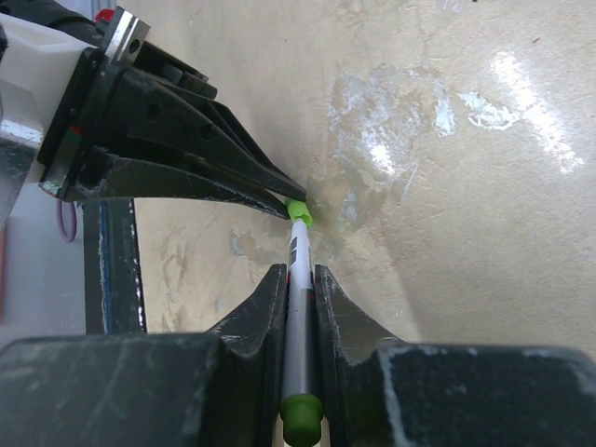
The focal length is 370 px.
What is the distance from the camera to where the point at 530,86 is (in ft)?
0.55

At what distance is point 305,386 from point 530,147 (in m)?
0.15

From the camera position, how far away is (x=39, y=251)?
0.55 m

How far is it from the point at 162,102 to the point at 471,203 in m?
0.14

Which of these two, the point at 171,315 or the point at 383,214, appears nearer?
the point at 383,214

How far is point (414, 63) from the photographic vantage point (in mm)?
206

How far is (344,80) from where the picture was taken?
0.777ft

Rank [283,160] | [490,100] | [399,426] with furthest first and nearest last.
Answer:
1. [283,160]
2. [490,100]
3. [399,426]

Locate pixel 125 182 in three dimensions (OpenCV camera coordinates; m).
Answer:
(-0.077, -0.020, 0.156)

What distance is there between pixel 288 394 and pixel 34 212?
2.242 ft

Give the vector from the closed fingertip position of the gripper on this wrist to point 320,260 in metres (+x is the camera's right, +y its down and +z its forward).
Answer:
(0.011, 0.001, 0.078)

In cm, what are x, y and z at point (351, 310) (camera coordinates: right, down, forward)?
(1.2, 2.2, 9.9)

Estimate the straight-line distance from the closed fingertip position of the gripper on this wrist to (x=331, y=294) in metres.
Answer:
0.04

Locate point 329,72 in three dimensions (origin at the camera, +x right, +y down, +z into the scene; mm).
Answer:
(16, -106, 246)

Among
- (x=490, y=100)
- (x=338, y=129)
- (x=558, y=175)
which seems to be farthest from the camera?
(x=338, y=129)

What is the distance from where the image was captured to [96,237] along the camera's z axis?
426 mm

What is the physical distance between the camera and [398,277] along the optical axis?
0.19 metres

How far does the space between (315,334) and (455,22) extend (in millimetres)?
184

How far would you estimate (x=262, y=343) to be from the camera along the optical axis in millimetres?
72

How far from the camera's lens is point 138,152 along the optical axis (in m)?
0.17

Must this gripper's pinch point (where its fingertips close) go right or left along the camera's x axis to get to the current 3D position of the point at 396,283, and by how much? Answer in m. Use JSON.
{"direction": "right", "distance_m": 0.049}

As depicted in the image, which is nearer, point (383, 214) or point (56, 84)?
point (56, 84)

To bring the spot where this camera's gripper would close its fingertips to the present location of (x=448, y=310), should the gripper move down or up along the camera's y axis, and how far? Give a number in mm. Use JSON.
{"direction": "down", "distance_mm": 21}

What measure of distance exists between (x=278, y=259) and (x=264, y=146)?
88mm

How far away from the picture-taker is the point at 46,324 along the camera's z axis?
487 mm

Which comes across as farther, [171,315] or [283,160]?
[171,315]

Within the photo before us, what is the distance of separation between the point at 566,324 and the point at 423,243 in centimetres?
6.9
